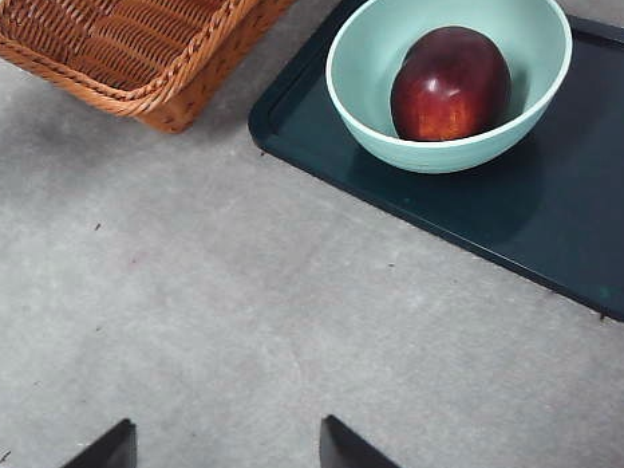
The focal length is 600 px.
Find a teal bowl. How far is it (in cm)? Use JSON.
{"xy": [501, 6], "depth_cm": 32.9}
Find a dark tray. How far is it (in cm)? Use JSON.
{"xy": [552, 211], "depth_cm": 31.9}
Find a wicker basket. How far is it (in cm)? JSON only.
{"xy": [141, 46], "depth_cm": 46.5}
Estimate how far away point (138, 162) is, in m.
0.428
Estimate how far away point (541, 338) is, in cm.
29.7
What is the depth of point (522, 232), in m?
0.319
